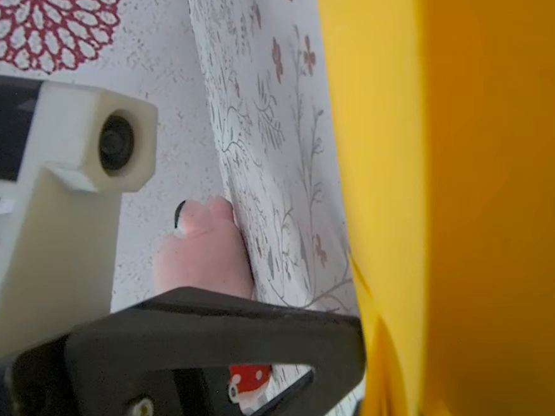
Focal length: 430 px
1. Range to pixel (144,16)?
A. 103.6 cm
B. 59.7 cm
B. 59.7 cm
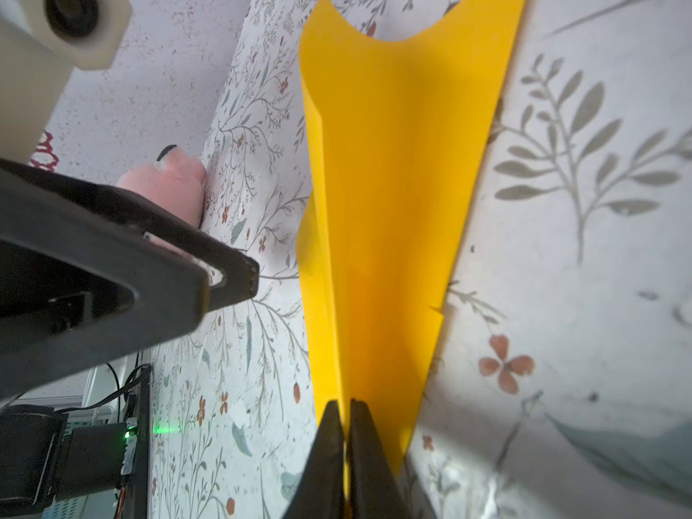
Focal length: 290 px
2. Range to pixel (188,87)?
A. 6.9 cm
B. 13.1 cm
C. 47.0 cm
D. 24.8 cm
C. 47.0 cm
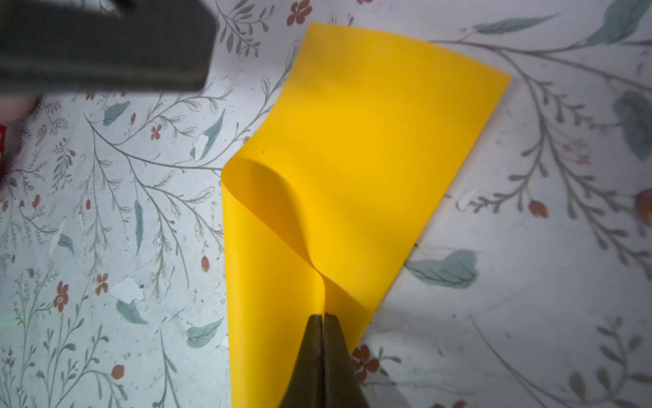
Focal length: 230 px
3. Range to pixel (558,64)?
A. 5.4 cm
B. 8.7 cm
B. 8.7 cm
